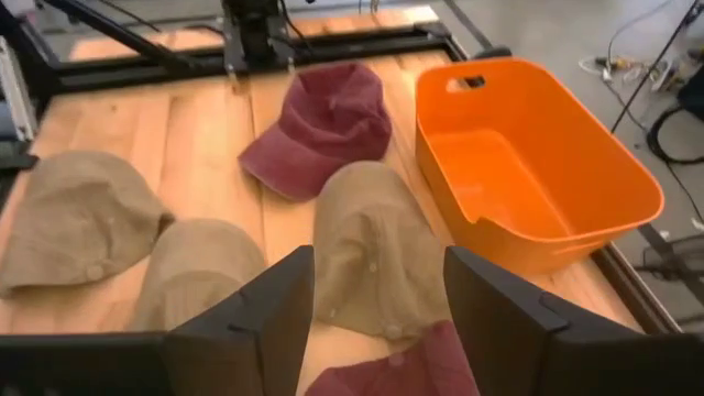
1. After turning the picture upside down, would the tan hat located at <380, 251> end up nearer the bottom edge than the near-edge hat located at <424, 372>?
yes
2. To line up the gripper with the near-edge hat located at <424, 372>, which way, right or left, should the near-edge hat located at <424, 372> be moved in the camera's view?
left
